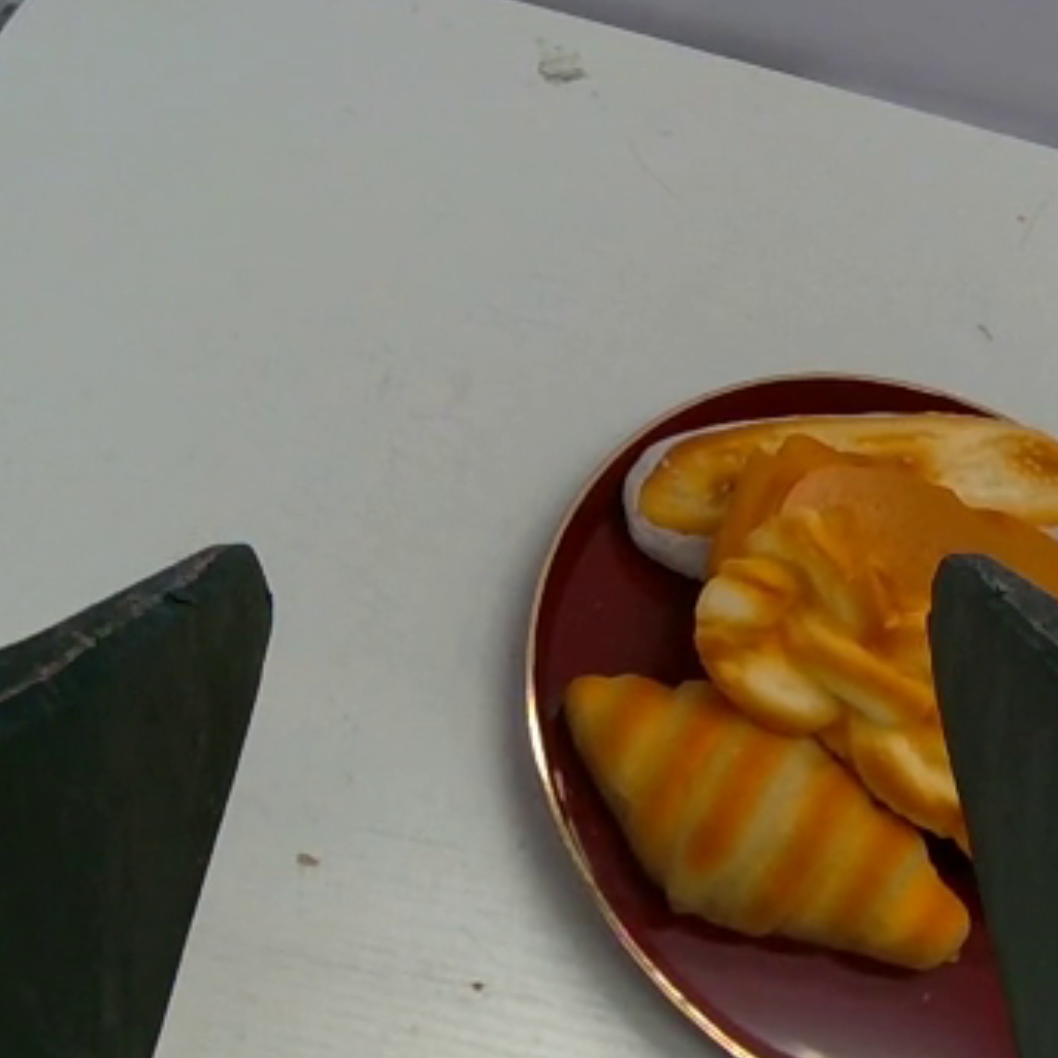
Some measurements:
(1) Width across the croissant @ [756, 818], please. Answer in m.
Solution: Maybe 0.065 meters.
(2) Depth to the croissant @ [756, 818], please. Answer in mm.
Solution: The croissant @ [756, 818] sits about 383 millimeters away.
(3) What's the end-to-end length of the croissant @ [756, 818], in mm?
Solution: It's about 148 millimeters long.
